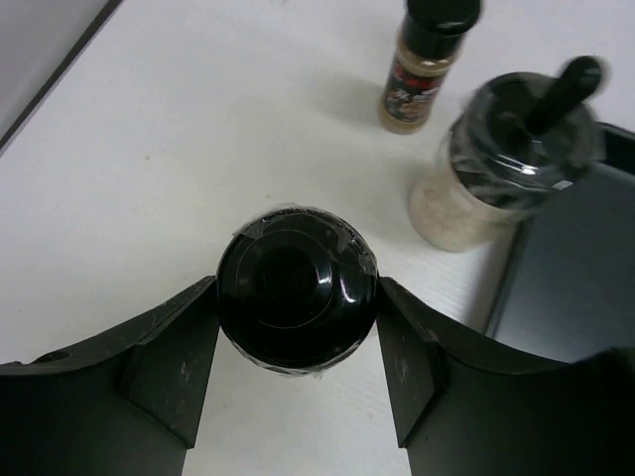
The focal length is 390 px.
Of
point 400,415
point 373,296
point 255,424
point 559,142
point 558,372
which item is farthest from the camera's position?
point 255,424

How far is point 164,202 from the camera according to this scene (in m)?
0.28

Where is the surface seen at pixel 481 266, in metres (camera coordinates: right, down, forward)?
(0.120, 0.016, 0.269)

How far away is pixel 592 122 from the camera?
0.17 meters

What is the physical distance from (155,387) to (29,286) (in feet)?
0.80

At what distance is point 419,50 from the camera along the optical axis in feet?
0.70

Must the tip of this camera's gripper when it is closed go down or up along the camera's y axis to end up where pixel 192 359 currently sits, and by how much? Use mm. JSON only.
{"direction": "down", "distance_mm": 18}

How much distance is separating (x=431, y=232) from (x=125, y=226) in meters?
0.22

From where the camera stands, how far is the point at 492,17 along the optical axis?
324 mm

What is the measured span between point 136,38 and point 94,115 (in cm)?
7.8

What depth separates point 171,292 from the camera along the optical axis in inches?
10.53

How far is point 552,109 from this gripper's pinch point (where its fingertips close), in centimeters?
12.6

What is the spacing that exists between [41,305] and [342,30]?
31.4cm

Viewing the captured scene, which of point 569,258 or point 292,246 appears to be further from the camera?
point 569,258

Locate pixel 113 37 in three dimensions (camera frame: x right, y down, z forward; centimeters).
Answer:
(-16.6, -17.5, 32.4)

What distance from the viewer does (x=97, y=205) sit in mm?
285

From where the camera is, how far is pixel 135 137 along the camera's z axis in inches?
11.76

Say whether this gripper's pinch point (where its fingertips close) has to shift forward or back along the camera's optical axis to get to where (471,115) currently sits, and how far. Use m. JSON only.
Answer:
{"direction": "forward", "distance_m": 0.028}

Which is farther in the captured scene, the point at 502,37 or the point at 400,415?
the point at 502,37

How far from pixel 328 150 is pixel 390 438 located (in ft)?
0.67

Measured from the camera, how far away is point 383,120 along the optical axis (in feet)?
0.97

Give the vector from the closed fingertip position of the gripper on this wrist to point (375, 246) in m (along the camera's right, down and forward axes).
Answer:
(0.051, -0.015, 0.124)

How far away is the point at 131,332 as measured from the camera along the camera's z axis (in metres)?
0.09

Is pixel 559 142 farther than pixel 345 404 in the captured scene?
No

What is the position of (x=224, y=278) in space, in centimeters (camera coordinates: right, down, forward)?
(-2.9, 1.2, 13.2)

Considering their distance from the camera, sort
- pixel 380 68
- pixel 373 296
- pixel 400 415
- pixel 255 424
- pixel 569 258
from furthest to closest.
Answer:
pixel 380 68, pixel 569 258, pixel 255 424, pixel 373 296, pixel 400 415

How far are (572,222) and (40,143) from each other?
1.334 feet
